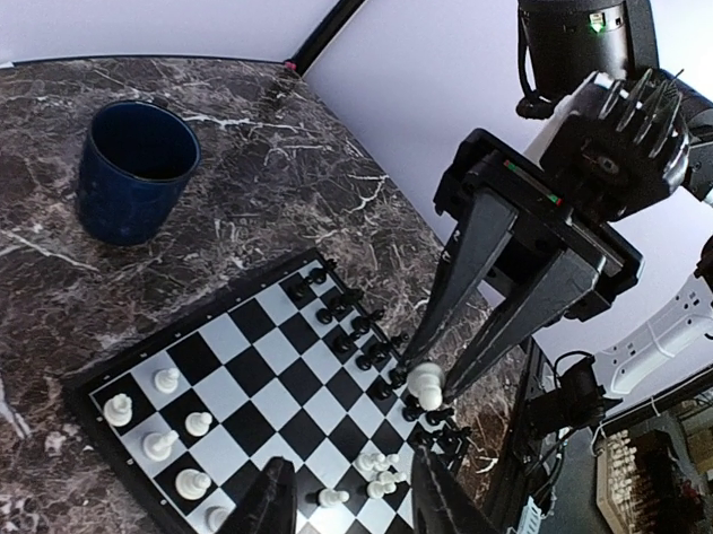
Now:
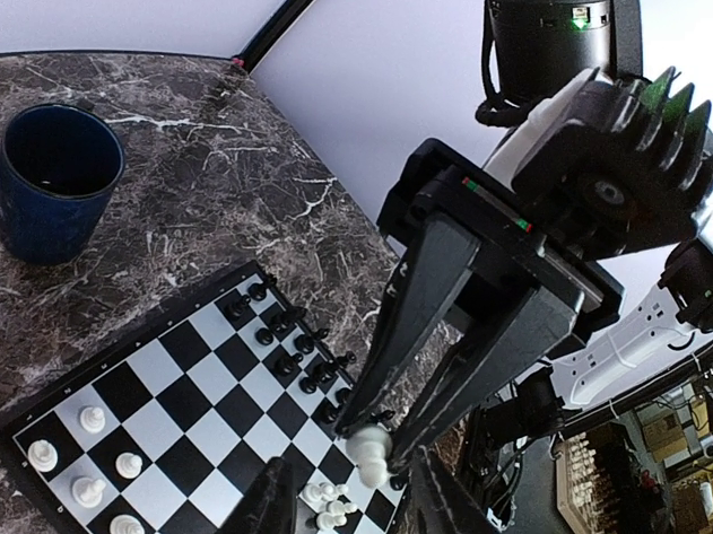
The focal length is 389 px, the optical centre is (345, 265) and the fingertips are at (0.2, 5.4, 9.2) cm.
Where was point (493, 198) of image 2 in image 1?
[528, 176]
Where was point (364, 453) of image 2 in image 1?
[423, 383]
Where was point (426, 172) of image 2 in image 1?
[475, 155]
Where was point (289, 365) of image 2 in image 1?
[347, 342]
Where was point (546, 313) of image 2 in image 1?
[572, 270]
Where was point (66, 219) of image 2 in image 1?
[145, 202]
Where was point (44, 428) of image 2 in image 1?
[120, 387]
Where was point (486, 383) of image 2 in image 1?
[523, 325]
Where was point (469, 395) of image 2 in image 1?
[509, 336]
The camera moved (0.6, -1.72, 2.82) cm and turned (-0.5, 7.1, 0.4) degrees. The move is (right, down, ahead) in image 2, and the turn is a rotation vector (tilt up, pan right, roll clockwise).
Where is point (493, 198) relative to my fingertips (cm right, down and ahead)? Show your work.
Match in image 1: (528, 176)
Lens distortion: too large to triangulate
Depth by eye ≈ 12.9 cm
Right of the camera ≈ 5.2 cm
Down from the camera ≈ -2.4 cm
From the fingertips = (right, down, depth) − fingertips = (5.2, -2.4, 12.9) − (0.2, 5.4, 9.2) = (5.0, -7.8, 3.7) cm
Between the fingers? no
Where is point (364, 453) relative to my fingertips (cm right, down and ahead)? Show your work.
Match in image 1: (423, 383)
Lens distortion: too large to triangulate
Depth by eye ≈ 11.2 cm
Right of the camera ≈ 0.6 cm
Down from the camera ≈ 5.9 cm
From the fingertips = (right, down, depth) − fingertips = (0.6, 5.9, 11.2) − (0.2, 5.4, 9.2) = (0.4, 0.5, 2.0) cm
Between the fingers? no
